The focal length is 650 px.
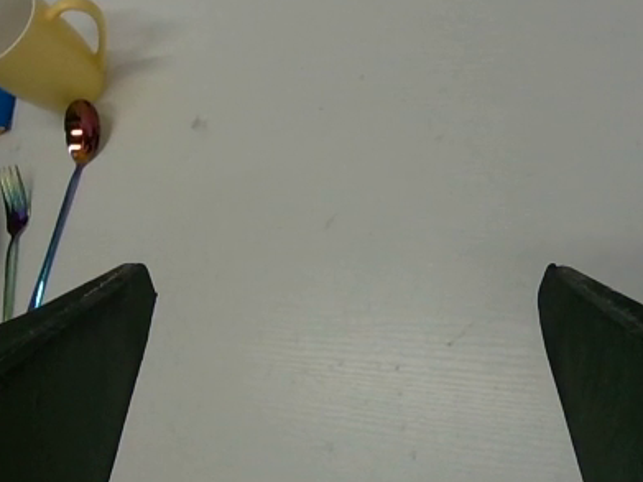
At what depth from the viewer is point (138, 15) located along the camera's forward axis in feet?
1.956

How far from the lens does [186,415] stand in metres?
0.444

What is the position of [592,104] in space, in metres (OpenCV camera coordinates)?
(0.177, -0.089, 0.410)

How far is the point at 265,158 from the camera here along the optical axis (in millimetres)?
489

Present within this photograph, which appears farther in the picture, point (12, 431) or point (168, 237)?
point (168, 237)

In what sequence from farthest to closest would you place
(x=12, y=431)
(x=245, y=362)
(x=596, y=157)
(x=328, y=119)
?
1. (x=328, y=119)
2. (x=245, y=362)
3. (x=596, y=157)
4. (x=12, y=431)

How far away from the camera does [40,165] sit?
57.7 cm

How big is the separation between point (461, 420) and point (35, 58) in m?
0.412

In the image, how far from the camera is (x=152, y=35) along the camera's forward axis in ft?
1.905

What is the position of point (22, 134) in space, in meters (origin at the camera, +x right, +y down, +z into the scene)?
(-0.277, -0.099, 0.599)

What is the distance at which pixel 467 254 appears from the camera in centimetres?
40.9

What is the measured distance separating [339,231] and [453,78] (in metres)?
0.136

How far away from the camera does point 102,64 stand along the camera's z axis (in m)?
0.565

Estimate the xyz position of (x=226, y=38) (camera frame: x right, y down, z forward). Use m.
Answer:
(-0.082, -0.173, 0.546)

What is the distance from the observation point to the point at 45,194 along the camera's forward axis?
56.1 centimetres

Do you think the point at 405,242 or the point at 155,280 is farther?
the point at 155,280

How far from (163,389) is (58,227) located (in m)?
0.179

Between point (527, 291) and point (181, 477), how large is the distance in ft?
0.815

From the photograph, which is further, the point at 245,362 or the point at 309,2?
the point at 309,2

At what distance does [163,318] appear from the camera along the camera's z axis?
0.476 m

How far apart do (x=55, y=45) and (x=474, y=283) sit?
14.79 inches

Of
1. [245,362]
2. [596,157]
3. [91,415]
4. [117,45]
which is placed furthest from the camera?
[117,45]

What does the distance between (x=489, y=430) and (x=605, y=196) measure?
15.5 centimetres
